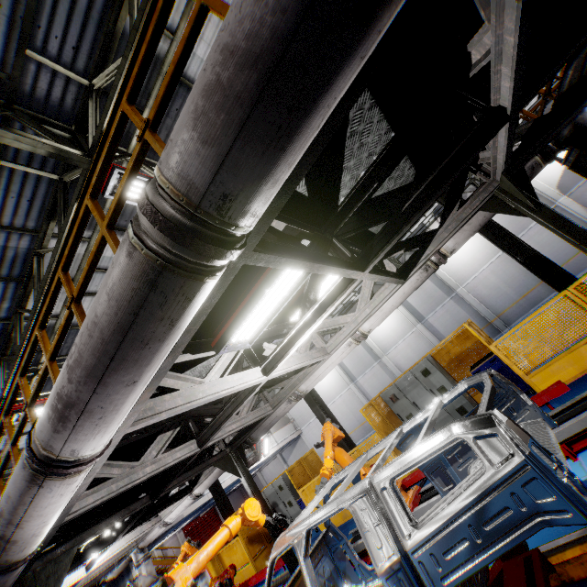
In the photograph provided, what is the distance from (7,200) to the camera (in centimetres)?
571

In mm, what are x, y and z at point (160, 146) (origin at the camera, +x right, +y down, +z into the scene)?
(-1029, -1135, 2264)

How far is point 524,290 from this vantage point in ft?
64.9

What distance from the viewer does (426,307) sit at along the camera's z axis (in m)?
23.2

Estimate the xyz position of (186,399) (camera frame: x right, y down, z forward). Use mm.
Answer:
(-1144, 1134, 3143)

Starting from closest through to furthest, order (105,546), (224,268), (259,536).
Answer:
(224,268) → (105,546) → (259,536)

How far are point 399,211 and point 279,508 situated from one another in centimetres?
1371

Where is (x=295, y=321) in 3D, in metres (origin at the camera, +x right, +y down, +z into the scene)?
(0.03, 0.37, 3.89)

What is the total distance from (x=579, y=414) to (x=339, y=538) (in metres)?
4.24

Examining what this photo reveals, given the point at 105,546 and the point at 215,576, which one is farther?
the point at 215,576

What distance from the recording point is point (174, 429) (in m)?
4.91

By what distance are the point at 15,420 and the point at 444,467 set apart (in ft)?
34.9

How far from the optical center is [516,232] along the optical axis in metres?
20.0

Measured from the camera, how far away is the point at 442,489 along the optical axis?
369 cm

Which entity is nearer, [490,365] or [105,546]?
[105,546]

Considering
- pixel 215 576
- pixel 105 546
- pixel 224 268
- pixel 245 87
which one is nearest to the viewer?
pixel 245 87

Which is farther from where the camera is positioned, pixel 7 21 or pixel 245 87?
pixel 7 21

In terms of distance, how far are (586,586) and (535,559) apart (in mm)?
470

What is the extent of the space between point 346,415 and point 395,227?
2669 centimetres

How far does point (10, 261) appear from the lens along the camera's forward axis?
6.55m

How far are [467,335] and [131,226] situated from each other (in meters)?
10.2

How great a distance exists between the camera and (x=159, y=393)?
14.1 ft

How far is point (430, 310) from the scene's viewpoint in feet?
75.4
